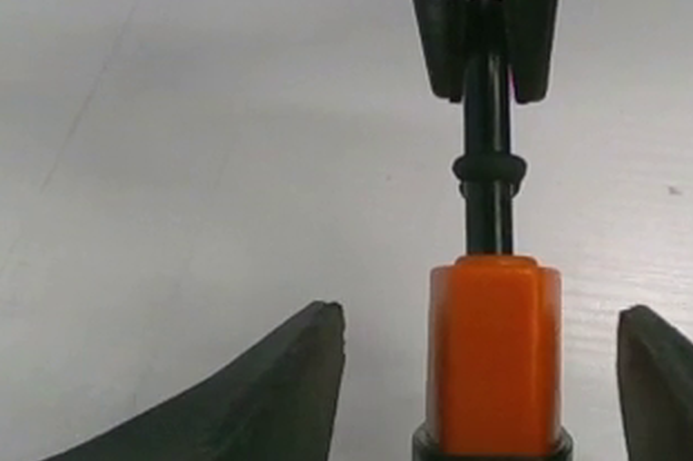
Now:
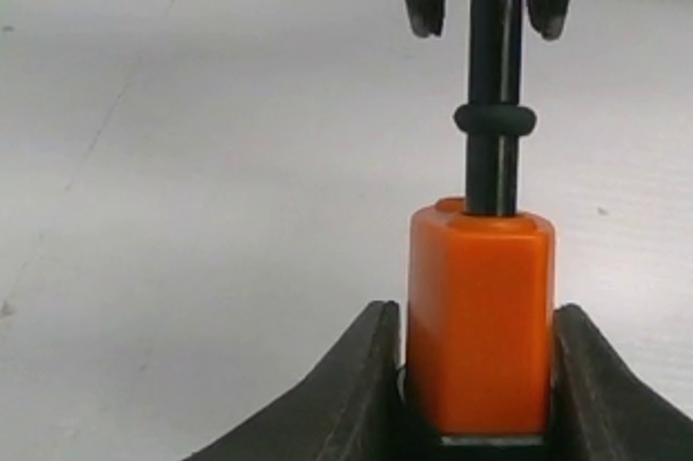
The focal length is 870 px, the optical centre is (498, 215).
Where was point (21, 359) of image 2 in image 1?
out of view
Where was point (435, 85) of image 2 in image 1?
hidden
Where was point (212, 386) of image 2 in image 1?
hidden
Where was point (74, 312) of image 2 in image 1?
[56, 330]
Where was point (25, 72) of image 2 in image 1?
out of view
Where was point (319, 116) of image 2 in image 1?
[336, 83]
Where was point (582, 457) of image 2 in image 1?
on the gripper
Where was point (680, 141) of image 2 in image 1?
out of view
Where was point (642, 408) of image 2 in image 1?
on the gripper
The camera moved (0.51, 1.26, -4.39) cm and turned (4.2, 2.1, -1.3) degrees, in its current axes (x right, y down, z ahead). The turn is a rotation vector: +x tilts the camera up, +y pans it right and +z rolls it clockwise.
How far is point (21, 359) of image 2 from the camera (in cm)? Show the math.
In image 1: out of view, so can't triangulate
Depth ~ 24.0 cm
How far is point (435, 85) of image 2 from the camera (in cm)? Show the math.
In image 1: hidden, so can't triangulate
Depth ~ 31.1 cm
